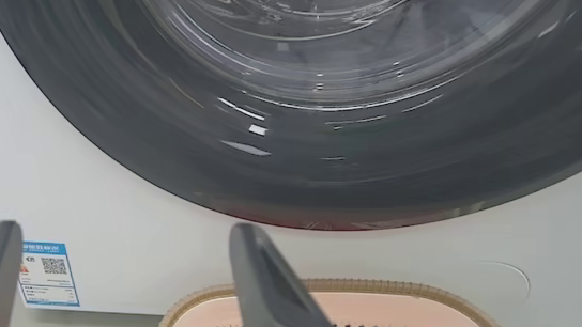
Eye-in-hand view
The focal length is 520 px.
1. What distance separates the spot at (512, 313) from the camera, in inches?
23.5 inches
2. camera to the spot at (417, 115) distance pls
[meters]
0.404 meters
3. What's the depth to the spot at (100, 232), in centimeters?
48.1 centimeters
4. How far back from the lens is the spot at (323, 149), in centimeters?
40.7 centimeters
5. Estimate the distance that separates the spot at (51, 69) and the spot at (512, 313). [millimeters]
511 millimeters
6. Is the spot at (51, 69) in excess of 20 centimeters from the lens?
Yes
